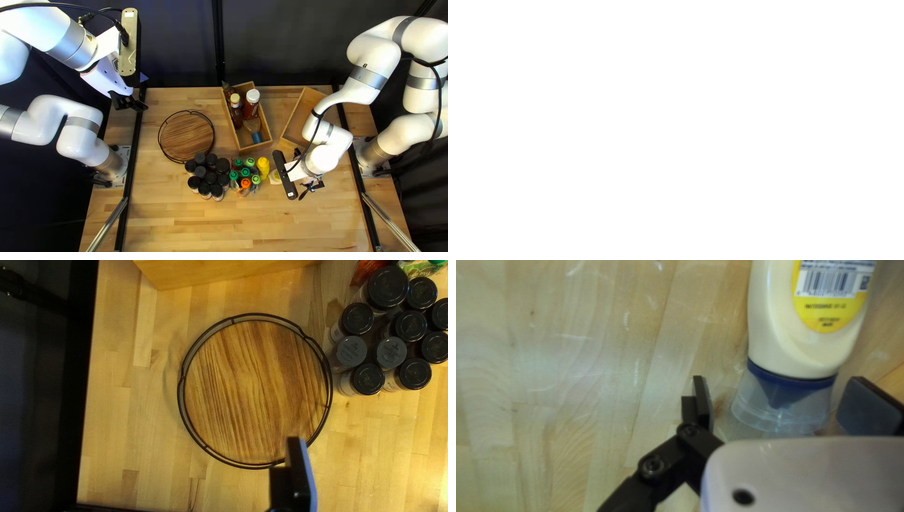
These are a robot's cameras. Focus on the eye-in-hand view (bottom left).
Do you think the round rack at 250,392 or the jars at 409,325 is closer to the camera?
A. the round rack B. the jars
B

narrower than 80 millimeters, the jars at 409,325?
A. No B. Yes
B

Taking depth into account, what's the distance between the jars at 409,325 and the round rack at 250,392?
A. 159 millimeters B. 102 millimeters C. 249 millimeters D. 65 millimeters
C

